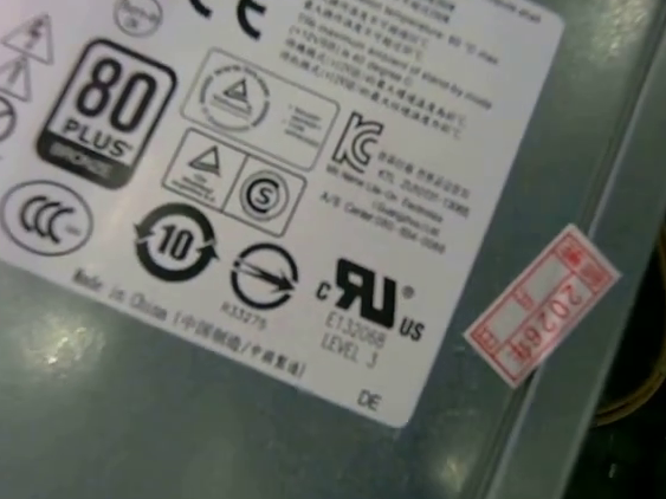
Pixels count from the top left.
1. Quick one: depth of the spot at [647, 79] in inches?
Roughly 1.8 inches
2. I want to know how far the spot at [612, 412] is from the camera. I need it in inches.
Roughly 5.1 inches
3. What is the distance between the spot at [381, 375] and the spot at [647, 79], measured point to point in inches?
Roughly 1.6 inches
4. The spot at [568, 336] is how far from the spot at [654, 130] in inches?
Roughly 0.9 inches
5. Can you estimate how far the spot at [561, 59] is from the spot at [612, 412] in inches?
Roughly 4.7 inches
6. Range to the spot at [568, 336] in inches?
Roughly 1.7 inches
